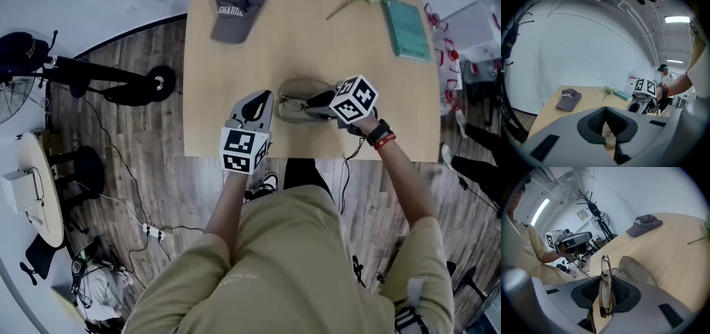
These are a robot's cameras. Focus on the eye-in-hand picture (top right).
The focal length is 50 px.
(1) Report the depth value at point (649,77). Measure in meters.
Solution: 3.18 metres.
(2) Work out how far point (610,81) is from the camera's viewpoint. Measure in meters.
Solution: 1.24 metres.
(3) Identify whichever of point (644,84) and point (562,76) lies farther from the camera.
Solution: Point (562,76).
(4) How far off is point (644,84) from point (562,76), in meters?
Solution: 1.02 metres.
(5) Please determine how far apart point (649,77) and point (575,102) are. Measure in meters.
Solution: 4.72 metres.
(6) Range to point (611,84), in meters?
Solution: 1.28 metres.
